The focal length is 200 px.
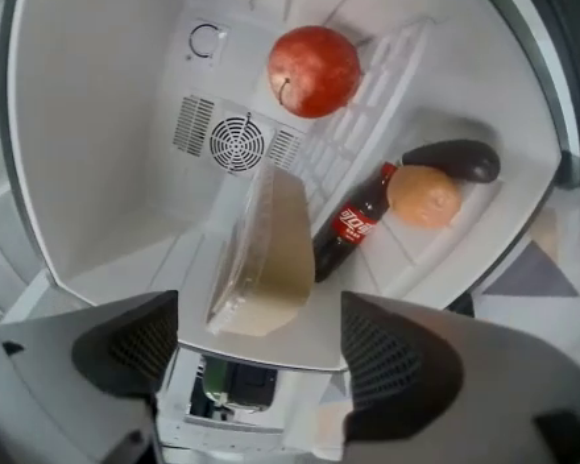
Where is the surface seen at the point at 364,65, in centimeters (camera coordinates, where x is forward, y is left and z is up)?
(13.0, -6.9, 13.5)

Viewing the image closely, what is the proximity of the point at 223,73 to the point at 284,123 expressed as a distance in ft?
0.36

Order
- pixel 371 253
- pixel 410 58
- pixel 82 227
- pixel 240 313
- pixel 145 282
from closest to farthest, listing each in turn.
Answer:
pixel 240 313, pixel 410 58, pixel 82 227, pixel 145 282, pixel 371 253

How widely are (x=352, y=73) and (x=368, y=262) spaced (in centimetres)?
26.6

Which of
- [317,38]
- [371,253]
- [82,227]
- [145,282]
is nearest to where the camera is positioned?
[317,38]

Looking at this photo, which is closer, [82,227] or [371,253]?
[82,227]

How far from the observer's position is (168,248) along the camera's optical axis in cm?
27.9

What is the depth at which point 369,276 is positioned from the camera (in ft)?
1.00

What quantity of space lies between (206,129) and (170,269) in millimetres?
213

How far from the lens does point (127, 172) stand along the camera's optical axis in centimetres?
21.9

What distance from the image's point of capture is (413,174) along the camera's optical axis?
215mm

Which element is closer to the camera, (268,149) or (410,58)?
(410,58)

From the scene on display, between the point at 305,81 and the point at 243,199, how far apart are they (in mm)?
221

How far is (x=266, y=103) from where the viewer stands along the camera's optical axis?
23.2 cm

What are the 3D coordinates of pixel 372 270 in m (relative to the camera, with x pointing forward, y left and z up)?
(0.304, -0.126, -0.061)

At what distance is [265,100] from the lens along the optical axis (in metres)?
0.23

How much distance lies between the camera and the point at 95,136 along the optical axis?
0.13 m

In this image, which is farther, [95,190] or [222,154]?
[222,154]

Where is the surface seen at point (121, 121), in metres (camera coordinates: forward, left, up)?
(0.161, 0.198, 0.127)

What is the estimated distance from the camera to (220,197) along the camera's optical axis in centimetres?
31.3

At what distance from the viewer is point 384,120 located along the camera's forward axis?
0.365 ft

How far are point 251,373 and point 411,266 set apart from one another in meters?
0.66

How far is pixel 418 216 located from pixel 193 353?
514 millimetres
